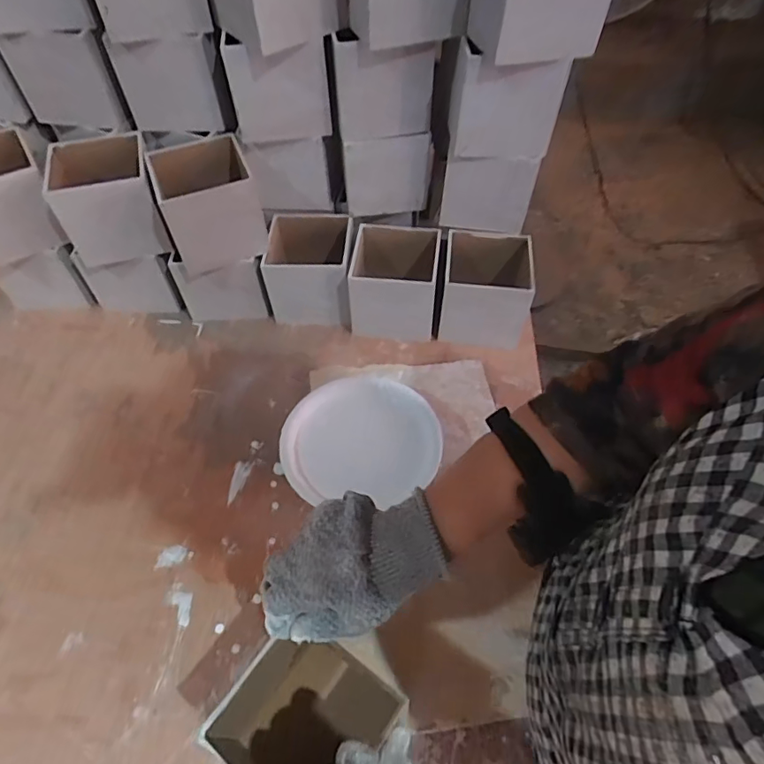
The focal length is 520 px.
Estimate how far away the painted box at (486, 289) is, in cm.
69.2
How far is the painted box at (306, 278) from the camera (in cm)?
73.2
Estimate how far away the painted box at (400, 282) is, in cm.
70.1
